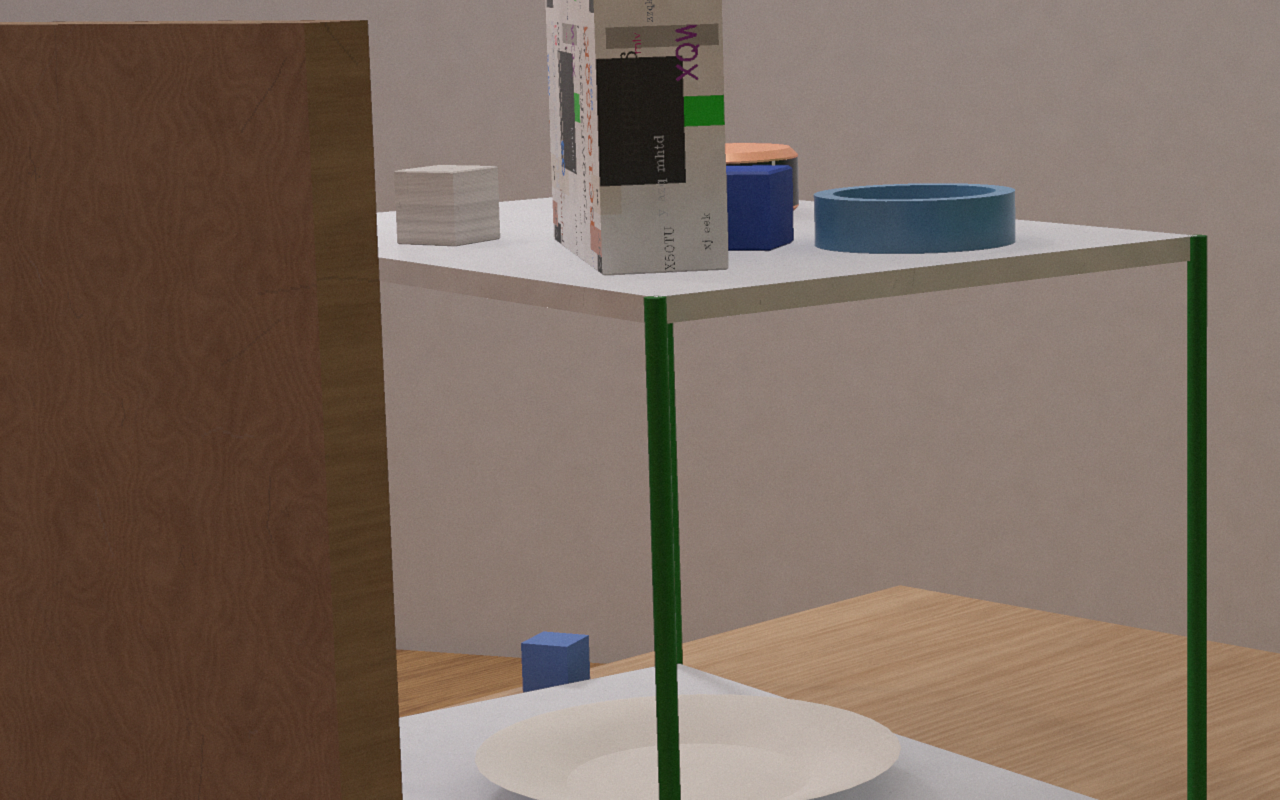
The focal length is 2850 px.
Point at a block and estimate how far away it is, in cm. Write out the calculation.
Pixel: (447, 205)
Edges: (396, 207), (498, 203)
Apparent span = sqrt((498 - 396)^2 + (207 - 203)^2) = 102 px
Actual span ≈ 5.0 cm
Depth = focal length * actual span / apparent span = 2850 * 5.0 / 102 = 139.7 cm
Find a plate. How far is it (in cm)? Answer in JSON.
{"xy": [712, 750], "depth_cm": 152.6}
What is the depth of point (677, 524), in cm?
171.7
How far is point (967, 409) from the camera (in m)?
4.179
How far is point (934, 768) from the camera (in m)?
1.495
